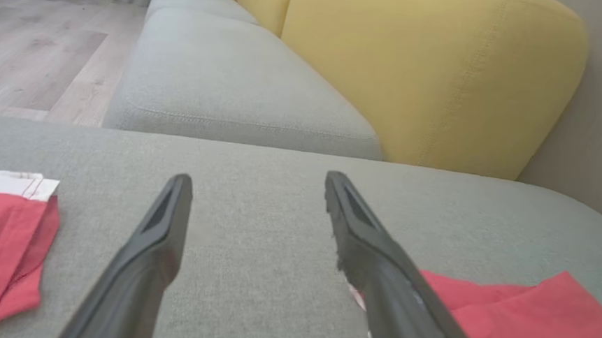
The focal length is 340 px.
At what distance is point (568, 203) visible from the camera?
25.32 inches

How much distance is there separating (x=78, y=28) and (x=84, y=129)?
209.7 cm

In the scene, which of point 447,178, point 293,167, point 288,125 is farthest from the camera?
point 288,125

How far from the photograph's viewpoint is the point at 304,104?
28.37 inches

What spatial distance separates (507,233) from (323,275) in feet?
0.889

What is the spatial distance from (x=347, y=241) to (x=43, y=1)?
10.733 ft

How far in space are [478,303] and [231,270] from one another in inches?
7.33

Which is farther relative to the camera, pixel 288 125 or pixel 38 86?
pixel 38 86

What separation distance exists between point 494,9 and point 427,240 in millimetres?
501

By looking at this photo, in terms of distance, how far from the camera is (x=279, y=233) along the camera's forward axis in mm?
307

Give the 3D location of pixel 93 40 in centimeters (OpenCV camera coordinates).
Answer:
(-120.4, -74.8, 181.1)

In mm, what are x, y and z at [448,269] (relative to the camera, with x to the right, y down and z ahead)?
(134, 92, 335)

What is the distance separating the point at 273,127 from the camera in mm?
638

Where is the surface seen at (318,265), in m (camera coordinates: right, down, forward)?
(0.014, 0.079, 0.289)

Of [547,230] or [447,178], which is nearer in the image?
[547,230]

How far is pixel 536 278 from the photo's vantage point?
36.8 centimetres

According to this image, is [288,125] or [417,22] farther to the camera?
[417,22]

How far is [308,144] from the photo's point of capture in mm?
668

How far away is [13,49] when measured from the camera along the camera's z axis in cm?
140.6

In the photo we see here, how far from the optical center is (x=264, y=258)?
0.910 feet

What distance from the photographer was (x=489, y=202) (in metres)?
0.505

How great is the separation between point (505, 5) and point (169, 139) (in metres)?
0.626

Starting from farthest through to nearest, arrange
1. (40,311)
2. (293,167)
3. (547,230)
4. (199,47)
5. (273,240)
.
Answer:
1. (199,47)
2. (547,230)
3. (293,167)
4. (273,240)
5. (40,311)
